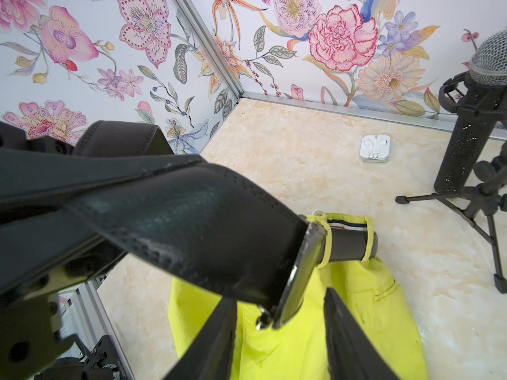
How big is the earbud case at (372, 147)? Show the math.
Physical size ≈ 6.0 cm
Edges: (360, 147), (390, 149)
Size in the image = √((390 - 360)² + (149 - 147)²) = 30 px
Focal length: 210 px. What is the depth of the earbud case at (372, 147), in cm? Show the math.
Depth = focal length · physical size / size in the image = 210 · 6.0 / 30 = 42.0 cm
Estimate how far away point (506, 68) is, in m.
0.211
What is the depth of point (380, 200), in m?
0.410
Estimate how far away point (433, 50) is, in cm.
36.3
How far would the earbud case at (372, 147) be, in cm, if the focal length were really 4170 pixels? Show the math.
Depth = focal length · physical size / size in the image = 4170 · 6.0 / 30 = 834.0 cm
